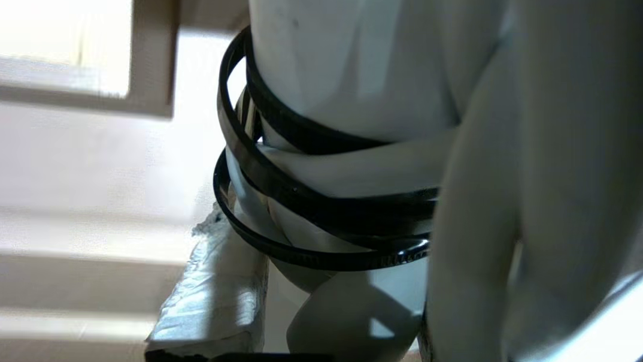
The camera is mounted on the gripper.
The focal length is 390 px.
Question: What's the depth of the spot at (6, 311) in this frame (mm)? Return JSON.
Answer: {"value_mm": 291}

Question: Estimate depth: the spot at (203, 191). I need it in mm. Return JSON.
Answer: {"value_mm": 353}

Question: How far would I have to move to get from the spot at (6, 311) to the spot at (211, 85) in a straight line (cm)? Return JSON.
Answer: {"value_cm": 25.3}

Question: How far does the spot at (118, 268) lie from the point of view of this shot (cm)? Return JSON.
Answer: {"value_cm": 34.3}

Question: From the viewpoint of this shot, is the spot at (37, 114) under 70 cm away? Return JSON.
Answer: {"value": true}

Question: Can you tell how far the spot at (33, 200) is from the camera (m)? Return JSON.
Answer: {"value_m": 0.326}

